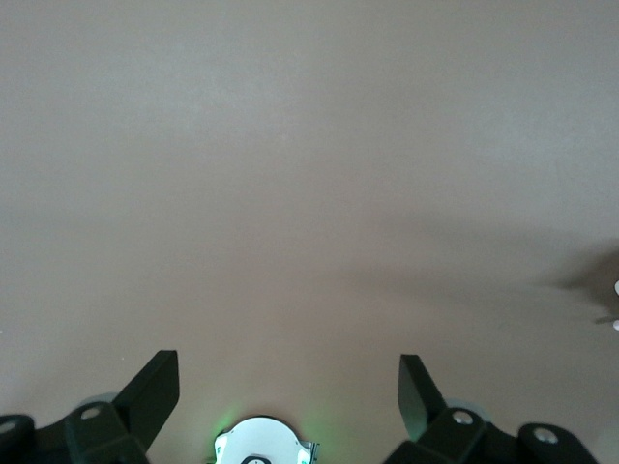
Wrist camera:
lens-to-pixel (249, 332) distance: 668 millimeters.
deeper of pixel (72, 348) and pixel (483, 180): Pixel (72, 348).
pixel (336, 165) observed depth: 596 millimeters.
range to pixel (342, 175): 599 millimeters.
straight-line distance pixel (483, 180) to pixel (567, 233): 165 millimeters.
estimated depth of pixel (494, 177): 586 millimeters.
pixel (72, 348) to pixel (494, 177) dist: 805 millimeters.
